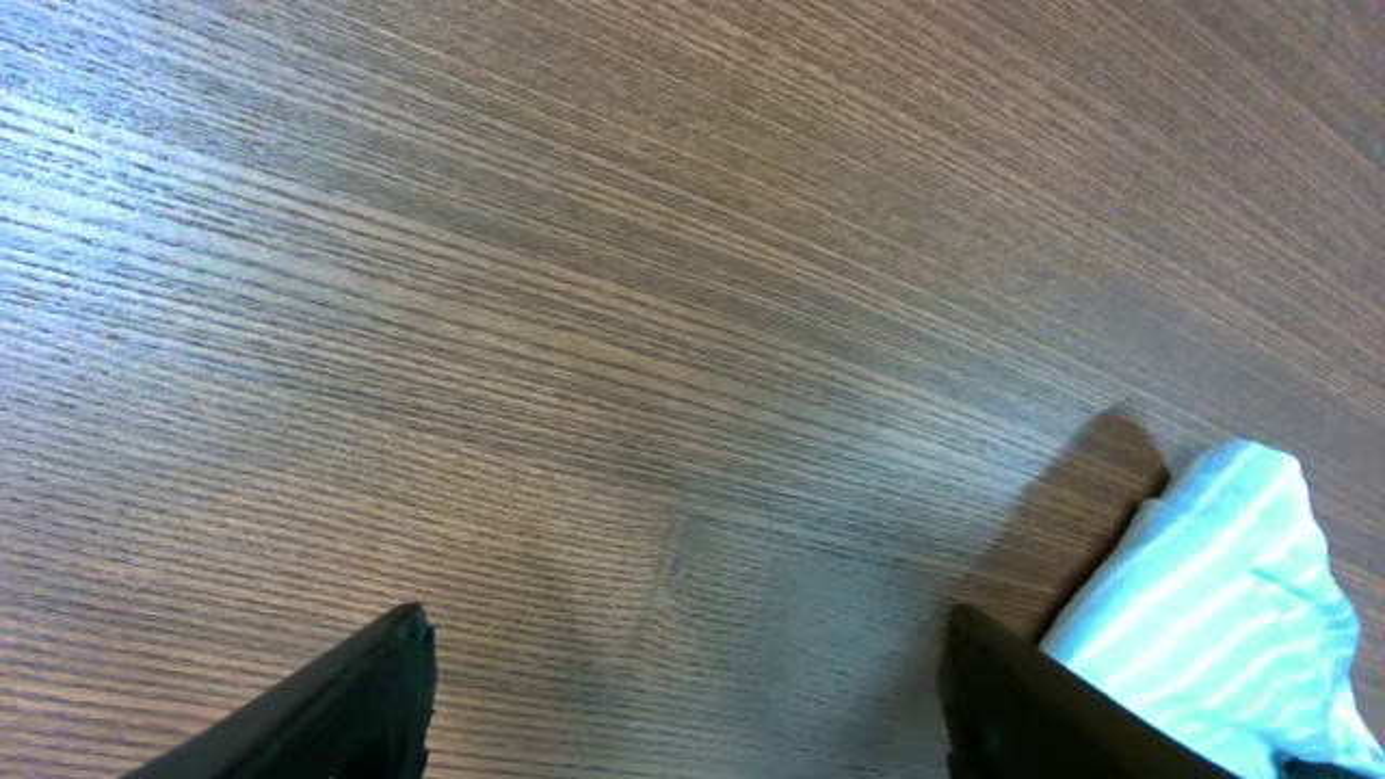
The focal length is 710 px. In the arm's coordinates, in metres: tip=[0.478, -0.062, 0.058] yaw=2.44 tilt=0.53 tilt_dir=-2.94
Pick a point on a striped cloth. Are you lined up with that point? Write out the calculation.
Striped cloth: pixel (1208, 628)
Spot straight below the gripper: (587, 524)
Offset right in the picture ≈ 0.169 m
Offset up in the picture ≈ -0.035 m
Picture right, in the arm's axes = (cos(yaw), sin(yaw)) = (cos(2.44), sin(2.44)) = (-0.764, 0.645)
Picture up, in the arm's axes = (-sin(yaw), cos(yaw)) = (-0.645, -0.764)
Move = offset right × picture right + offset up × picture up = 0.169 × (-0.764, 0.645) + (-0.035) × (-0.645, -0.764) = (-0.107, 0.136) m
New position = tip + move = (0.478, -0.062) + (-0.107, 0.136) = (0.371, 0.074) m
Length of the move = √((-0.107)² + 0.136²) = 0.173 m
Lined up (within 0.02 m)? 0.173 ≥ 0.02, so no
